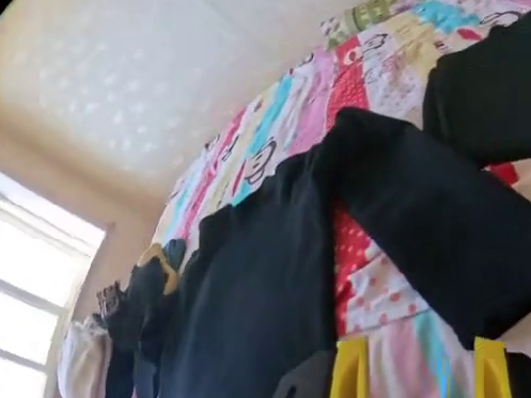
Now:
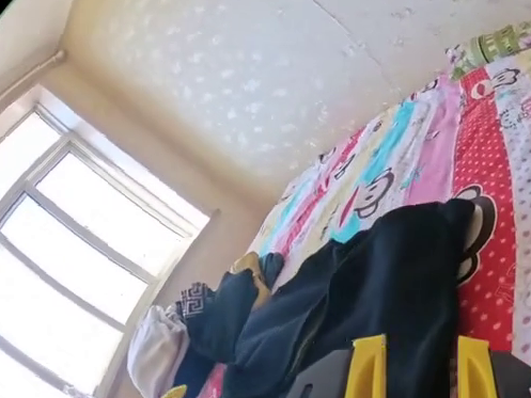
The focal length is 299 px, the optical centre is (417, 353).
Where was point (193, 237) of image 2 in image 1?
[92, 256]
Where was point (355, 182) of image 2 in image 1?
[242, 157]
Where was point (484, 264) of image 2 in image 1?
hidden
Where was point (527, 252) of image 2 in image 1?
hidden
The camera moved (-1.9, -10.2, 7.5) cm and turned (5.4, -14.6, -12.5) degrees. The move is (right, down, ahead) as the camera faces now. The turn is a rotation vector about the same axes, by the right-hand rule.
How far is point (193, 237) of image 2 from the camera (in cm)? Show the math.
Same point in image 1: (92, 256)
Lens distortion: too large to triangulate
Estimated depth ≈ 154.3 cm
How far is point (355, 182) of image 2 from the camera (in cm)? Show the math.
Same point in image 1: (242, 157)
Lens distortion: too large to triangulate
Estimated depth ≈ 77.8 cm
